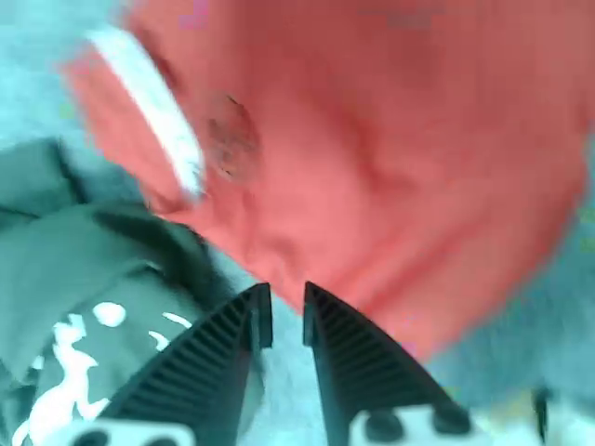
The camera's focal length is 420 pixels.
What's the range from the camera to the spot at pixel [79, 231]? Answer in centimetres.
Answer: about 17.2 cm
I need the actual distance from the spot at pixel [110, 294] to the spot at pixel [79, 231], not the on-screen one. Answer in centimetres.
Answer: about 2.8 cm
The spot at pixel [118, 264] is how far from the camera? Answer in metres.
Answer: about 0.168 m
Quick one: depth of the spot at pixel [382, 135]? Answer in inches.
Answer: about 7.3 in
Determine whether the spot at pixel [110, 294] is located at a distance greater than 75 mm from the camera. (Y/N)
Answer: Y
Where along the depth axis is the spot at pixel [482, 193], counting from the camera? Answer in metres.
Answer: about 0.188 m
